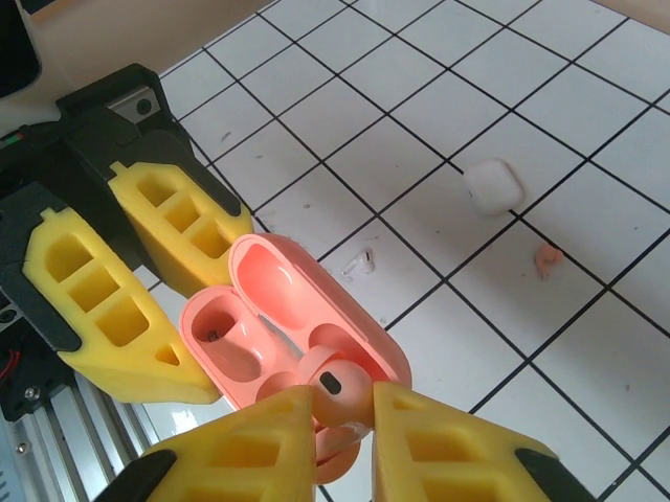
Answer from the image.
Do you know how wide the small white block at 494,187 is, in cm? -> 4.8
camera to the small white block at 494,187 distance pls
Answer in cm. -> 41.0
